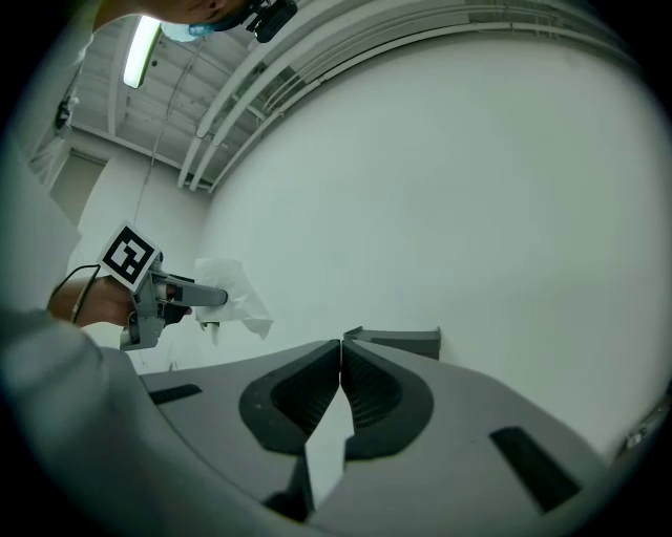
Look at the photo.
Depth reading at the spot at pixel (390, 279)? It's 34.2 cm away.
Give the depth of the spot at pixel (425, 199) relative to the camera. About 32.4 cm.
What distance is the spot at pixel (415, 178) from the camera at? Roughly 34.5 cm.
Does the gap between the lens and the spot at pixel (203, 356) exceed 43 cm? Yes or no? yes
The spot at pixel (329, 134) or the spot at pixel (293, 143): which one is farther away from the camera? The spot at pixel (293, 143), I'd say.
